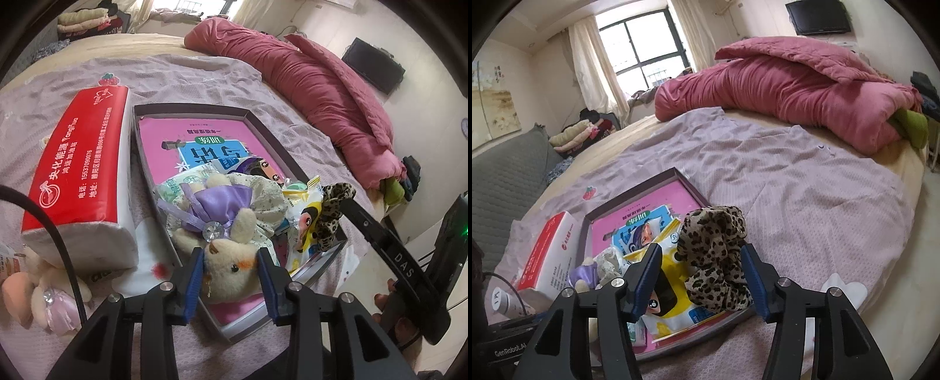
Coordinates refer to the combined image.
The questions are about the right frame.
Which is closer to where the photo was taken from, the leopard-print scrunchie seen at column 715, row 257 or the rolled red quilt seen at column 787, row 93?
=> The leopard-print scrunchie.
Report the point-to-point distance between pixel column 775, row 218 and the rolled red quilt seen at column 787, row 93.
=> 0.396 meters.
Estimate how far from the lens pixel column 637, row 311 is.
=> 0.064 meters.
How far is pixel column 775, row 218 from me, looking through this camera?
=> 0.209 meters.
whats closer to the camera the yellow snack bag seen at column 665, row 295 or pixel column 569, row 114
=> The yellow snack bag seen at column 665, row 295.
From the viewpoint of this shot, is pixel column 727, row 213 under 0.09 meters away? (Y/N)
=> N.
